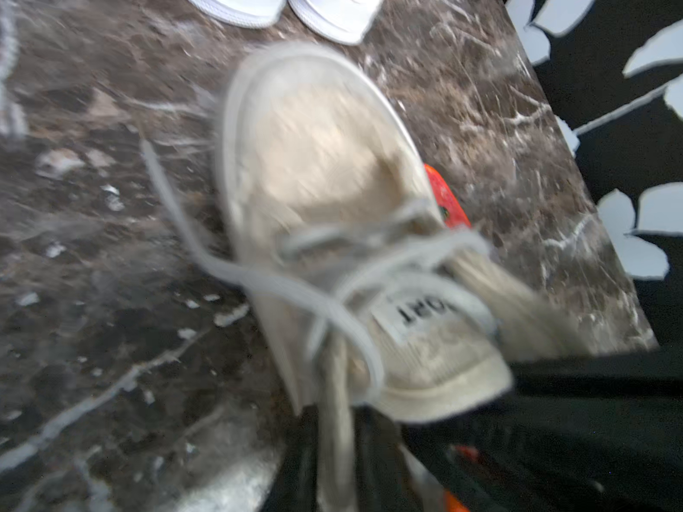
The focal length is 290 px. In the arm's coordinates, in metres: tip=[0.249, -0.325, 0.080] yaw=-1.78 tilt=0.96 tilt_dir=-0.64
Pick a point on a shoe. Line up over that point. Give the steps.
Shoe: at (340, 20)
Going straight down, the gripper lands at: (266, 401)
Error right in the image ≈ 0.031 m
Error up in the image ≈ 0.256 m
Image right, in the arm's axes = (cos(yaw), sin(yaw)) = (cos(-1.78), sin(-1.78)) = (-0.208, -0.978)
Image up, in the arm's axes = (-sin(yaw), cos(yaw)) = (0.978, -0.208)
Move = error right × image right + error up × image up = 0.031 × (-0.208, -0.978) + 0.256 × (0.978, -0.208) = (0.244, -0.084) m
New position = tip + move = (0.249, -0.325) + (0.244, -0.084) = (0.493, -0.409) m
Length of the move = √(0.244² + (-0.084)²) = 0.258 m
Lined up to begin with (within 0.02 m)? 0.258 ≥ 0.02, so no
